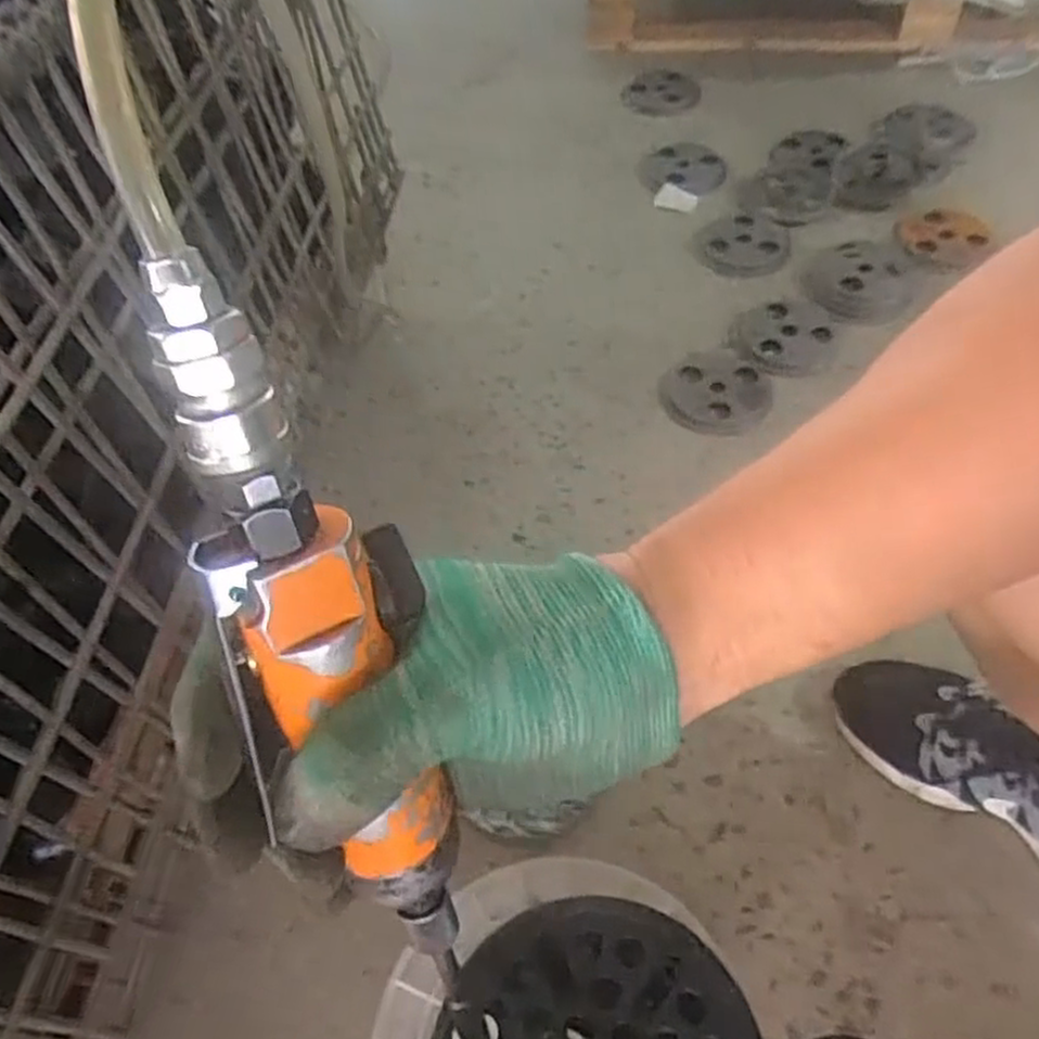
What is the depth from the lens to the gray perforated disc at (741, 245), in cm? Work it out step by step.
Edge pixels: (692, 245), (790, 245)
True size across the view ≈ 12.9 cm
Apparent size = 790 − 692 = 98 px
Focal length ≈ 820 px
Distance = focal length × true size ÷ apparent size = 820 × 12.9 ÷ 98 = 107.9 cm
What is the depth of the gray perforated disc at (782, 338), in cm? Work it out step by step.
Edge pixels: (728, 338), (836, 338)
True size across the view ≈ 13.2 cm
Apparent size = 836 − 728 = 108 px
Distance = focal length × true size ÷ apparent size = 820 × 13.2 ÷ 108 = 100.2 cm
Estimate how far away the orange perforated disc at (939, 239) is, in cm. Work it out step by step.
Edge pixels: (893, 229), (994, 250)
True size across the view ≈ 13.4 cm
Apparent size = √((994 − 893)² + (250 − 229)²) = 103 px
Distance = focal length × true size ÷ apparent size = 820 × 13.4 ÷ 103 = 106.7 cm
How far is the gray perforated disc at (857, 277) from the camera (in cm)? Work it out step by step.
Edge pixels: (800, 282), (916, 282)
True size across the view ≈ 14.4 cm
Apparent size = 916 − 800 = 116 px
Distance = focal length × true size ÷ apparent size = 820 × 14.4 ÷ 116 = 101.8 cm
